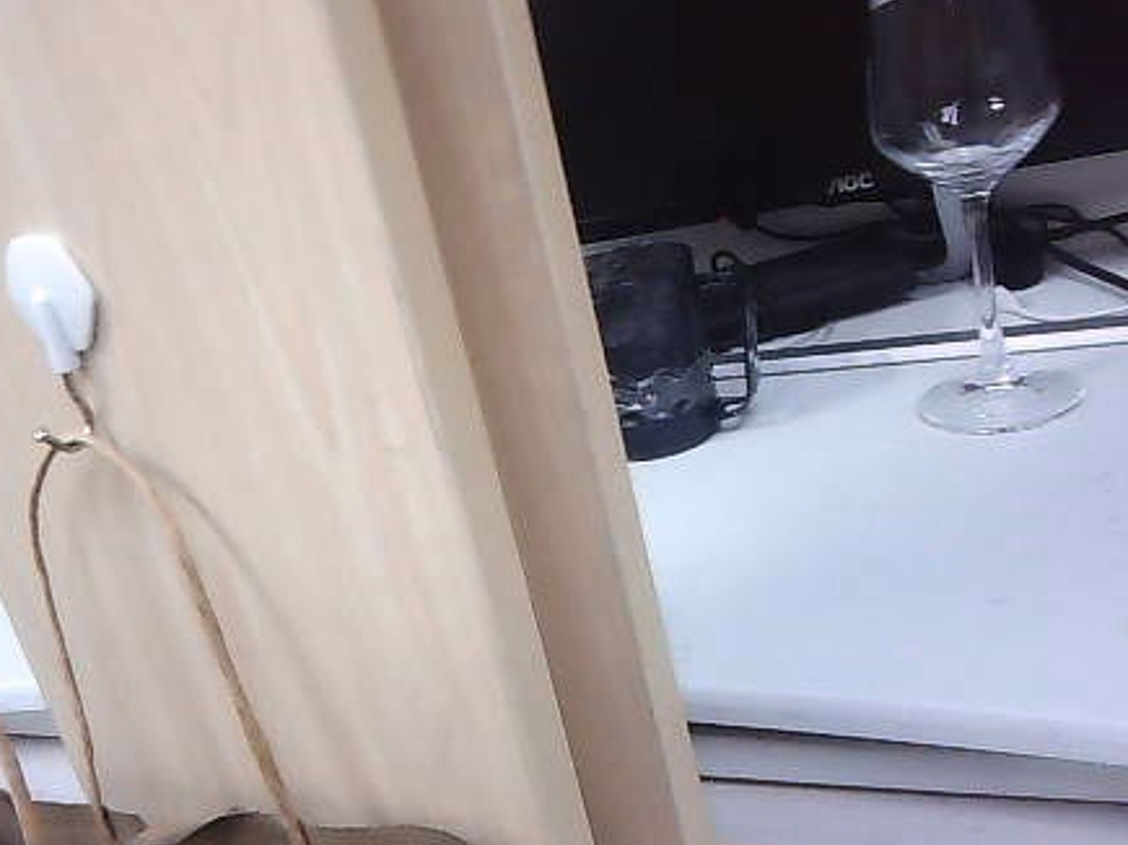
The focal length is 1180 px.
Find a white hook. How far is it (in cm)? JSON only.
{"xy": [53, 296], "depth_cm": 28.8}
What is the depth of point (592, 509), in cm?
30.7
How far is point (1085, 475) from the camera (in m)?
0.484
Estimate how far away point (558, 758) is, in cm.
28.3
